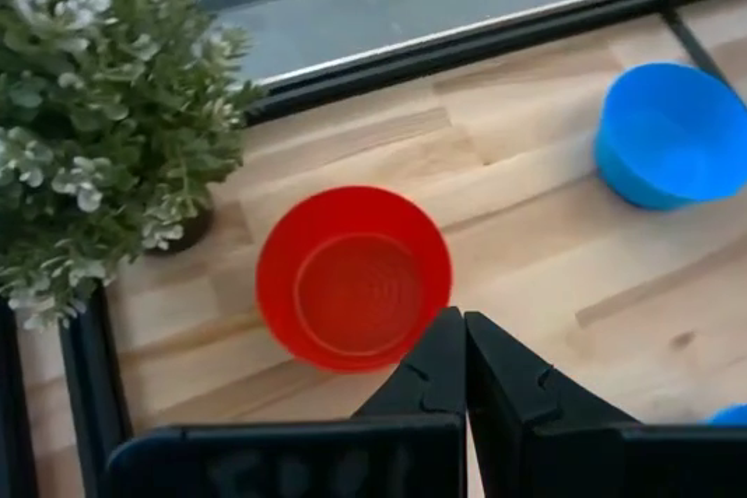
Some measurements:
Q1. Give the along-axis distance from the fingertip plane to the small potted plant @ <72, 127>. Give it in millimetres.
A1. Roughly 66 millimetres

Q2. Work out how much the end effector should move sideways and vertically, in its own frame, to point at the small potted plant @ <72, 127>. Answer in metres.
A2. Left by 0.135 metres and up by 0.042 metres

